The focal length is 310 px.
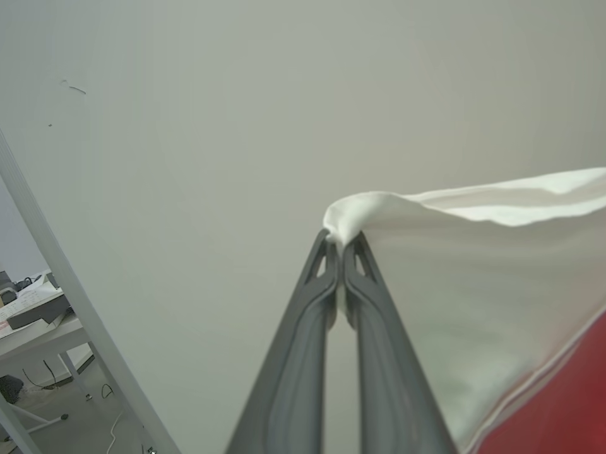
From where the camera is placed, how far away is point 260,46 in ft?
1.217

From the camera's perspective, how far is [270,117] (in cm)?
39.3

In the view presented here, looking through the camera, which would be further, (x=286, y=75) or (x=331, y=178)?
(x=331, y=178)

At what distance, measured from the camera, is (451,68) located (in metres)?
0.387

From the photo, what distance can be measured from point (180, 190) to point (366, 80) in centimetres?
28.0

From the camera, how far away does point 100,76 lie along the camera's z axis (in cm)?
37.4

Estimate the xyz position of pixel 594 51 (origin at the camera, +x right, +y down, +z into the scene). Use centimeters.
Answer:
(42.2, -25.6, 38.9)

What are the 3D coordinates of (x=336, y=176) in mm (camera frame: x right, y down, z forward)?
(47, -71, 420)

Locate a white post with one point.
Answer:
[36, 216]

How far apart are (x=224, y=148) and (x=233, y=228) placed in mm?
107

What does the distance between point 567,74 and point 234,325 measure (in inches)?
24.04

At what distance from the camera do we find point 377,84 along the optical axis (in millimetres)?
388

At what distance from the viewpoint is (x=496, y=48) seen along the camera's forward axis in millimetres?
382

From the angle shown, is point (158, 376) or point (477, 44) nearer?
point (477, 44)

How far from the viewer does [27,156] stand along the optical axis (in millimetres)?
392

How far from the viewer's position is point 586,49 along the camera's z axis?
0.388 meters

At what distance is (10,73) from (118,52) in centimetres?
13.5

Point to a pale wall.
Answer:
(208, 126)
